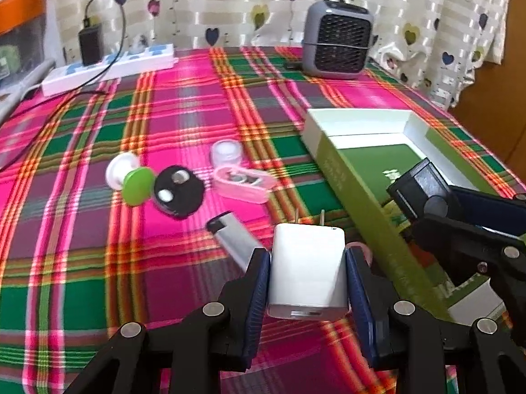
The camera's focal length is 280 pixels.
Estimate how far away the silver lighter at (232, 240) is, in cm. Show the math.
Actual span ≈ 2.2 cm
Edges: (223, 249), (246, 227)
Apparent span = sqrt((246 - 223)^2 + (249 - 227)^2) = 32 px
Distance from the camera = focal length * actual span / apparent span = 280 * 2.2 / 32 = 19.2 cm
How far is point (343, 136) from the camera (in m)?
0.31
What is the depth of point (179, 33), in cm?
54.8
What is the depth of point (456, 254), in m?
0.10
